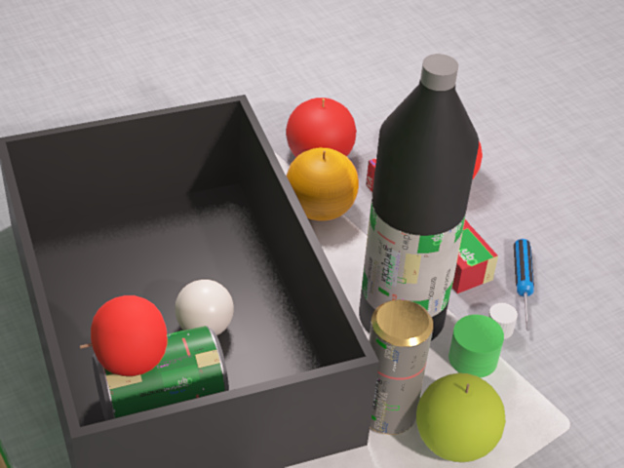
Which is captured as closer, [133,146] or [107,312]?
[107,312]

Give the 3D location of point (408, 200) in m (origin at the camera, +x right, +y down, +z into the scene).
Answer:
(0.084, -0.029, 1.025)

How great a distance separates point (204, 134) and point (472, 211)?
0.31 meters

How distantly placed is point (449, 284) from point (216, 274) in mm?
246

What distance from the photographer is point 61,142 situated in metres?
1.19

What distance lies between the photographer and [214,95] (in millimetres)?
1431

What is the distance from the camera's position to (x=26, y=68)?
4.758 feet

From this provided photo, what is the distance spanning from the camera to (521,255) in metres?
1.23

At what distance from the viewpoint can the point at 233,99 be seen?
1233mm

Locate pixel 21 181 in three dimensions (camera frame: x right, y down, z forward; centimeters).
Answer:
(-29.8, -5.4, 120.8)

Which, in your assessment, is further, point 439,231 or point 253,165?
point 253,165

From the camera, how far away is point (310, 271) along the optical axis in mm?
1105

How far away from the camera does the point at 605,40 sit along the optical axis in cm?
155.6

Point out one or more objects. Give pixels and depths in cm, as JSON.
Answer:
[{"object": "screwdriver", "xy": [524, 272], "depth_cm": 121.5}, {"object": "ball", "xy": [204, 306], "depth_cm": 111.2}]

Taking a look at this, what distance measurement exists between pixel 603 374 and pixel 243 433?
14.82 inches

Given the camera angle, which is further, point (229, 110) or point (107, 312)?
point (229, 110)

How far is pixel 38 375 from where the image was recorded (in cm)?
111.2

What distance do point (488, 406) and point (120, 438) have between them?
320mm
